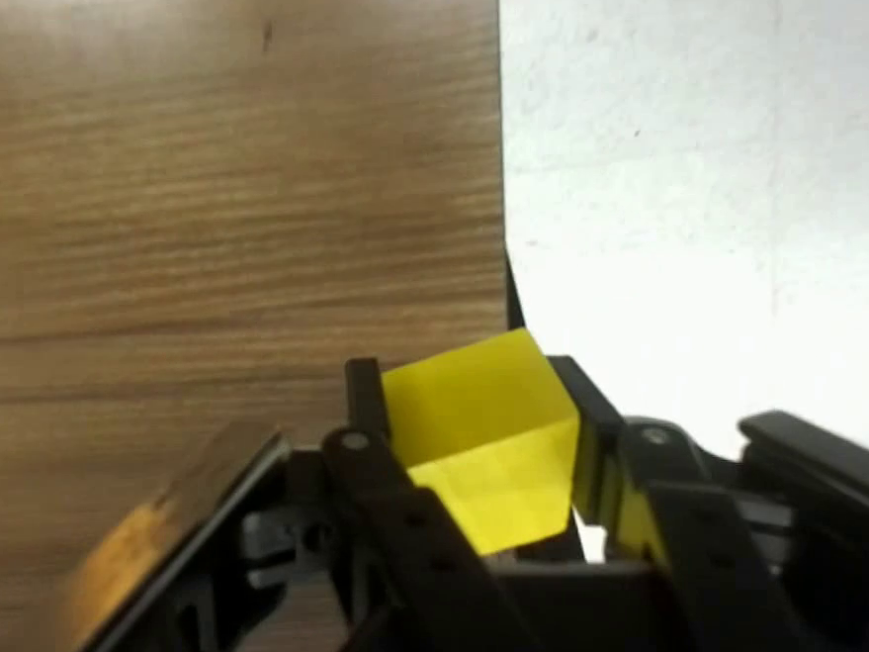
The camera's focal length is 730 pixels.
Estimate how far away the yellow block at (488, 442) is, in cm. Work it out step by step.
Physical span ≈ 4.3 cm
Endpoints: (459, 349), (520, 544)
Span in pixels = sqrt((520 - 459)^2 + (544 - 349)^2) = 204 px
Distance from the camera = focal length * physical span / span in pixels = 730 * 4.3 / 204 = 15.4 cm
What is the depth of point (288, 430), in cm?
27.1
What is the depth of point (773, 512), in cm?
11.5
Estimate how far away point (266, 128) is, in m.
0.240
